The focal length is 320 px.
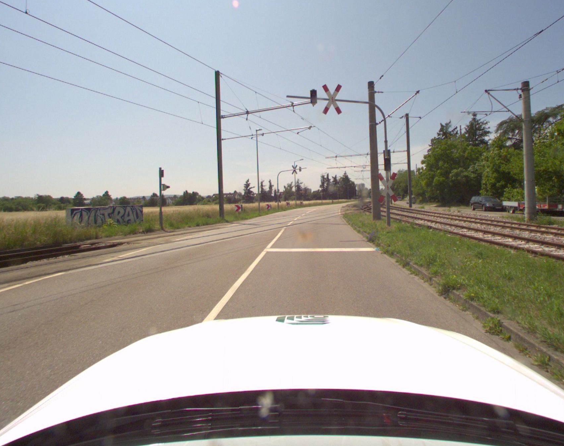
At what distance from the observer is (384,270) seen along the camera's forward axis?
21.9 ft

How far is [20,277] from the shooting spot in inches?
269

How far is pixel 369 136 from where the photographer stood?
16561mm

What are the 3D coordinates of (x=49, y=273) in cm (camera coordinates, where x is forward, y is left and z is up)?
(718, 489, -103)

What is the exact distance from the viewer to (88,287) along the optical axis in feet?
19.3

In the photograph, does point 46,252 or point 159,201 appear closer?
point 46,252

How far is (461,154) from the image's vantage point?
4355cm

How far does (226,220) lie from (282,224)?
5.84 meters

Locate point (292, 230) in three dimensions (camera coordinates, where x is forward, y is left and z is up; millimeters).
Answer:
(14849, -494, -299)

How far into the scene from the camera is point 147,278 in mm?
6383

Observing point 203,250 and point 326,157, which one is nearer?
point 203,250

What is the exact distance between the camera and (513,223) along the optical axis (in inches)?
629

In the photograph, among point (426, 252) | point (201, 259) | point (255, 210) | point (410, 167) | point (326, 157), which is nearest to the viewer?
point (426, 252)

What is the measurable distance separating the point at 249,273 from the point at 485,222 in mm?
14261

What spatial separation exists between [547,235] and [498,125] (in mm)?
53869

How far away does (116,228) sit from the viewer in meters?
15.8

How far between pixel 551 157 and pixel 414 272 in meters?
21.0

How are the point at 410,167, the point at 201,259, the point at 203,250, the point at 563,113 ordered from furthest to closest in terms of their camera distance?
1. the point at 410,167
2. the point at 563,113
3. the point at 203,250
4. the point at 201,259

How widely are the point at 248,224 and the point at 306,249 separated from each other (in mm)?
10582

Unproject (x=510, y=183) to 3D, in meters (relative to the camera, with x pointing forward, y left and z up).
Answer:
(31.91, -23.65, 4.05)

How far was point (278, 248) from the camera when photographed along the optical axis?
9788 mm

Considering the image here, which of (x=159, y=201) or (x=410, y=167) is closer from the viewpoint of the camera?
(x=159, y=201)

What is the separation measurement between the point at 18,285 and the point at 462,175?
4669cm
